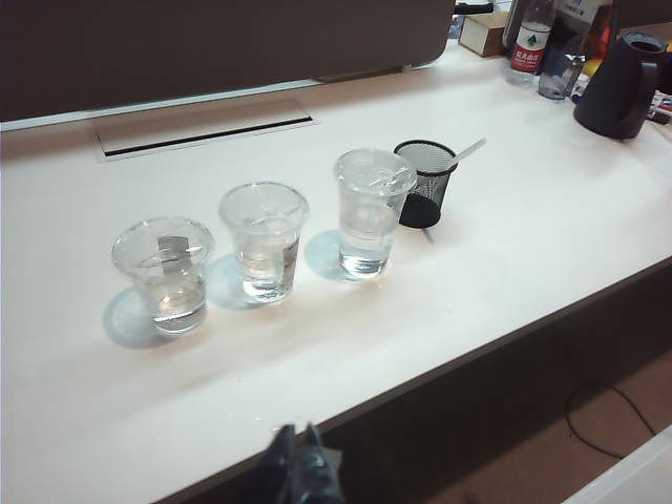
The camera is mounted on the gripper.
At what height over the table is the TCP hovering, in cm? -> 35.0 cm
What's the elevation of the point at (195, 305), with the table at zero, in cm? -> 3.4 cm
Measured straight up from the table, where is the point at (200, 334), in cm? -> 0.0 cm
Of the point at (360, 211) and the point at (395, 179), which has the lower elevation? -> the point at (360, 211)
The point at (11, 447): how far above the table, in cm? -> 0.0 cm
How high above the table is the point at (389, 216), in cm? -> 10.9 cm
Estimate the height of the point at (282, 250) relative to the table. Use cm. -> 8.8 cm
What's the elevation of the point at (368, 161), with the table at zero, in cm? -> 15.0 cm
